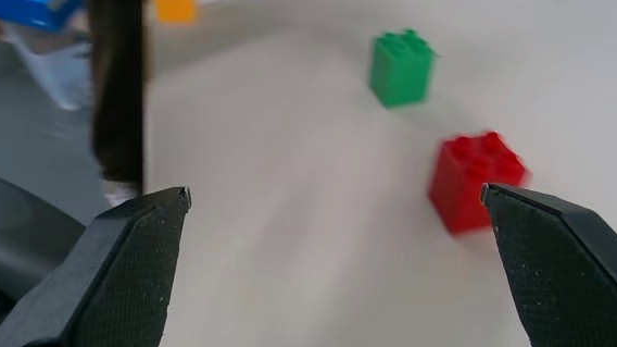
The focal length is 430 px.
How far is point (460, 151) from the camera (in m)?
0.20
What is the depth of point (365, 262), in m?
0.20
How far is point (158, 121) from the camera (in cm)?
27.9
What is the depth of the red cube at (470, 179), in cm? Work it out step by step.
True span: about 4.6 cm
Edge pixels: (435, 210), (509, 147)
Span in pixels = sqrt((509 - 435)^2 + (210 - 147)^2) = 97 px
Distance = focal length * true span / span in pixels = 430 * 4.6 / 97 = 20.4 cm
